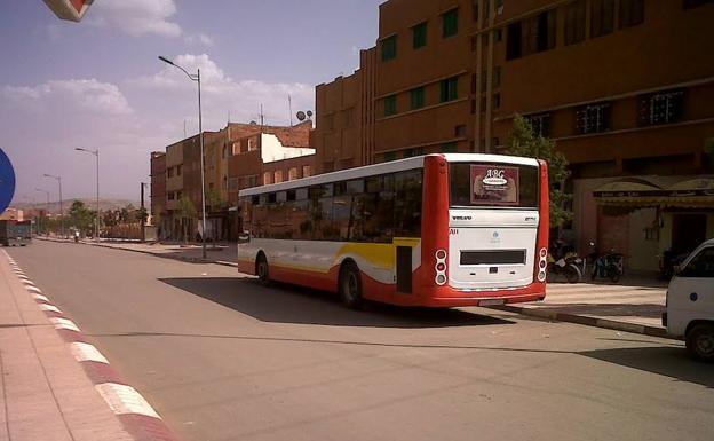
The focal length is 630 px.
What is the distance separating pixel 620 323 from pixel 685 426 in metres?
6.00

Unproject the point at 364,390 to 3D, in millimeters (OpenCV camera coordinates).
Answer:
(82, 1860, 6879)

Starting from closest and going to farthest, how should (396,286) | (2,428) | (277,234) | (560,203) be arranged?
(2,428) < (396,286) < (277,234) < (560,203)

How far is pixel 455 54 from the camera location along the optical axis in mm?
31734

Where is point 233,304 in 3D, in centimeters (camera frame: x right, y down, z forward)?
(-287, 195, 1463)

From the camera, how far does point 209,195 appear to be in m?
51.6

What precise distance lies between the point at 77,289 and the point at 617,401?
16247mm

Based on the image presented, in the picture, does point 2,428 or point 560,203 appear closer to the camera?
point 2,428

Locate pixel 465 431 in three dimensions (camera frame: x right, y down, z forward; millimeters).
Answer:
(938, 1827, 5434)

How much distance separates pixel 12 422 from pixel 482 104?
1085 inches

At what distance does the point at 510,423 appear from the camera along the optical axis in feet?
18.5

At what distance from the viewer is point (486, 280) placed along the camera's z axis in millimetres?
11547

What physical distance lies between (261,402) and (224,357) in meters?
2.31

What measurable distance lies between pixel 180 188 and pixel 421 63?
4851 centimetres

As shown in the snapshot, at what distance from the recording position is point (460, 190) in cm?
1134

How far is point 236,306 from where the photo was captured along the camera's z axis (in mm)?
14195

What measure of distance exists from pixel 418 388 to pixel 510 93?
2365 cm

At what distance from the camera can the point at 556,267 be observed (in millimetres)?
19438

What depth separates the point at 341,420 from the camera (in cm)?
575

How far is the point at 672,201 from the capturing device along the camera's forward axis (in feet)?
59.6

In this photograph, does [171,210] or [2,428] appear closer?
[2,428]

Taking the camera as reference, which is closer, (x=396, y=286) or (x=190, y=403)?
(x=190, y=403)

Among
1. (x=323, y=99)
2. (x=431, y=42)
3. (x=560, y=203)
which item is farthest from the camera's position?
(x=323, y=99)
